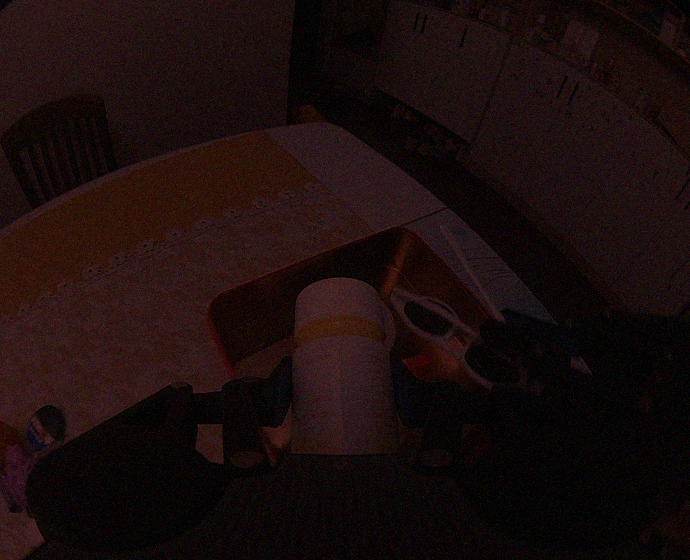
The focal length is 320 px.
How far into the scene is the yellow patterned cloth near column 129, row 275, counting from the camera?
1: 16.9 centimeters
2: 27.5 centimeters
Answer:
2
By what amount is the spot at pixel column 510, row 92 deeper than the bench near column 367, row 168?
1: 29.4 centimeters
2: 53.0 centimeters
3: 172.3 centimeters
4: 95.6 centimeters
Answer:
4
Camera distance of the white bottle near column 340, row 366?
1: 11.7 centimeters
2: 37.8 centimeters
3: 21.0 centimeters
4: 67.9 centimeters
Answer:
1
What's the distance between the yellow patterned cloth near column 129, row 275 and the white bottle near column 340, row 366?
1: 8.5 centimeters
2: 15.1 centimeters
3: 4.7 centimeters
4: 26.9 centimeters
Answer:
4
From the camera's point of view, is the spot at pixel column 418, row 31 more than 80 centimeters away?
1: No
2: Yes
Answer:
2
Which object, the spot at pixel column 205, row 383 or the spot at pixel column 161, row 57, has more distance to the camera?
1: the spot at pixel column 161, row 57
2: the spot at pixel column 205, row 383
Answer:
1
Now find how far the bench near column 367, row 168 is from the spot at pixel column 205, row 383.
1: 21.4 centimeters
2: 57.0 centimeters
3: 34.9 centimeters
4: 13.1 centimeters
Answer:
3
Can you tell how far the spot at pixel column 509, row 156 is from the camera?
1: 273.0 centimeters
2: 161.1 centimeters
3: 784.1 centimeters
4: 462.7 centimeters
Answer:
2
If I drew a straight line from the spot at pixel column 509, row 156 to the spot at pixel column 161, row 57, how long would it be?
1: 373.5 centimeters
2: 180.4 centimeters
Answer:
2
